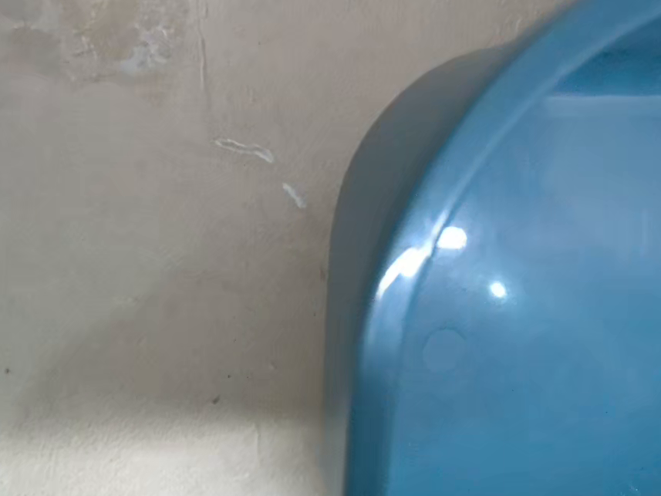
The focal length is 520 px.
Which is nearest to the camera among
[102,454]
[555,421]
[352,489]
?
[352,489]

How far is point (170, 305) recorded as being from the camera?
0.144 m

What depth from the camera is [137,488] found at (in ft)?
0.463

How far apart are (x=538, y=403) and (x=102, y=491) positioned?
0.127 m

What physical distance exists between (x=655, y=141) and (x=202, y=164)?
5.20 inches

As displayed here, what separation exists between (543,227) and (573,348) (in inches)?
1.55

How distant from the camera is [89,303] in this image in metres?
0.141

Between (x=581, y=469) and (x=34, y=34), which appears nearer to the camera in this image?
(x=34, y=34)

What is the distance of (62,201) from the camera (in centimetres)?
14.1

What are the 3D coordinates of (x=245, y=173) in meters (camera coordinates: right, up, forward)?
(-0.024, 0.020, 0.149)

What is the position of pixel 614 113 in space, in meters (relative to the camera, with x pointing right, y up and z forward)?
(0.081, 0.036, 0.144)

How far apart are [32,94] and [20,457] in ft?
0.288

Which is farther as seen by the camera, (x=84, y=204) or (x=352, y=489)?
(x=84, y=204)

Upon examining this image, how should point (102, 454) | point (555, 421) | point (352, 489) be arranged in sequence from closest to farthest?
point (352, 489) < point (102, 454) < point (555, 421)

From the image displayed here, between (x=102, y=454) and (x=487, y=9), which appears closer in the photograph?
(x=102, y=454)

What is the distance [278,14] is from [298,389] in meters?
0.102

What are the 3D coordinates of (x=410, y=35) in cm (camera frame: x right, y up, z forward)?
(2.5, 6.2, 16.0)

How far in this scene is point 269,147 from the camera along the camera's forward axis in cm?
15.0

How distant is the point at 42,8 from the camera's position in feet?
0.467

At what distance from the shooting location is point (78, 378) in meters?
0.140

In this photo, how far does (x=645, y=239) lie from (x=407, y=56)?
0.299 feet

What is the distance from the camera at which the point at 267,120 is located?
15.1cm

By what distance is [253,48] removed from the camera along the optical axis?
151 millimetres
